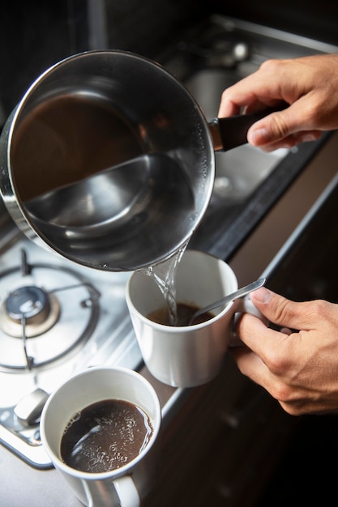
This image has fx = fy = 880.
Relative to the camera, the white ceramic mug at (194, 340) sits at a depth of 66.2 cm.
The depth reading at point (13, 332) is 76.8 cm.
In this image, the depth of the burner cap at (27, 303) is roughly 76.9 cm.
